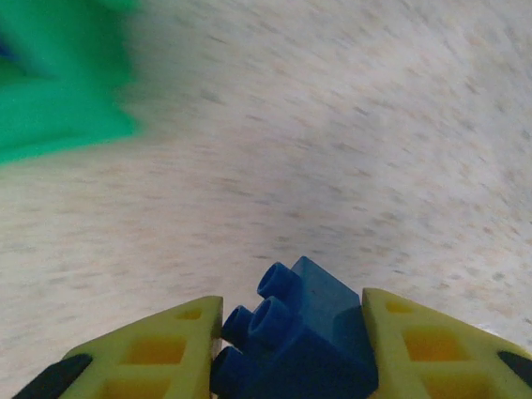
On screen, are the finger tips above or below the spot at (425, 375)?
Above.
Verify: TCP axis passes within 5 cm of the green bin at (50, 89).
No.
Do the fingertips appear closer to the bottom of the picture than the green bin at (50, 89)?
Yes.
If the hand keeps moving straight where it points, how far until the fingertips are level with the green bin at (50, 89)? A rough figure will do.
0.04 m.
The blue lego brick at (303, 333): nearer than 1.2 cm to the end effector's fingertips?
No.
